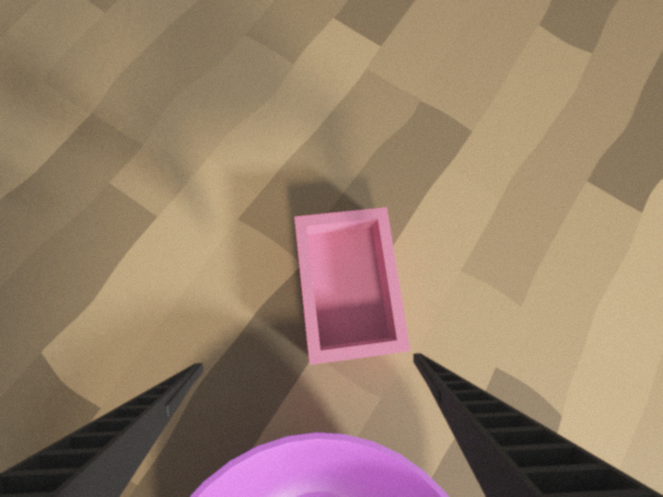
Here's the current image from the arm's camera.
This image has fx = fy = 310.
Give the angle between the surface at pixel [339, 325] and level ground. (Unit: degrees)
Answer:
0
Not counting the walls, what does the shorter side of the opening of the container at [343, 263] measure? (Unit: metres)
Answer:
0.05
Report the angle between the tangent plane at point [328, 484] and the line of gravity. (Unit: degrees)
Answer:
80
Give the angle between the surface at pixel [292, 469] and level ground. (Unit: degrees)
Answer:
38
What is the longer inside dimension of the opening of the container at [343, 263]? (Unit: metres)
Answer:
0.08
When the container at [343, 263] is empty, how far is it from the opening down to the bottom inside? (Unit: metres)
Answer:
0.02
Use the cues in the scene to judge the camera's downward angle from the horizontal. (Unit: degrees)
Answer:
78
